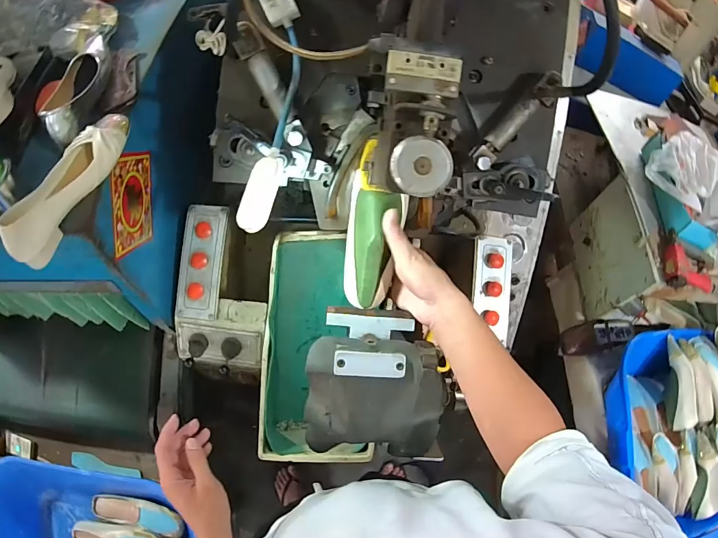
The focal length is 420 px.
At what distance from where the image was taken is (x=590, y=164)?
1.256 meters

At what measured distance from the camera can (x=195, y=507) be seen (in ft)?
1.357

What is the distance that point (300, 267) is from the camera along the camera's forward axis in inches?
30.15

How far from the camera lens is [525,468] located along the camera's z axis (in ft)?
1.284

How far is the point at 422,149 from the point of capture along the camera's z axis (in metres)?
0.312

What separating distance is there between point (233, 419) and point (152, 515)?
0.494 m

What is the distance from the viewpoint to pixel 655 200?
0.825m

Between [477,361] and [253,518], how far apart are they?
1.162m

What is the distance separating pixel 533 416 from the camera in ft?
1.409

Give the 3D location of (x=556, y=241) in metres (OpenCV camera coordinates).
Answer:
(0.587, -0.086, 1.159)

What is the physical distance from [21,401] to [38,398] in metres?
0.067

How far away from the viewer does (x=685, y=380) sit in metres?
0.742

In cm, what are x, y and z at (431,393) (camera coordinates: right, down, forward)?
(9.2, 15.9, 51.5)

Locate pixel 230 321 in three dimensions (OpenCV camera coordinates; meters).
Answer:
(-0.256, 0.103, 0.804)

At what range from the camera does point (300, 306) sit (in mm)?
795

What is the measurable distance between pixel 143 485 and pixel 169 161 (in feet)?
2.137

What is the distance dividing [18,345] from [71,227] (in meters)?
0.624
